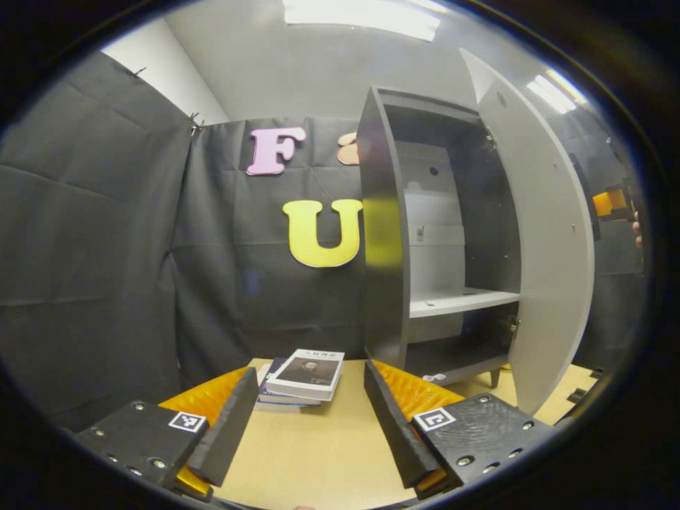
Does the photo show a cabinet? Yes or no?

yes

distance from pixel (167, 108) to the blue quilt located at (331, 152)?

not in the image

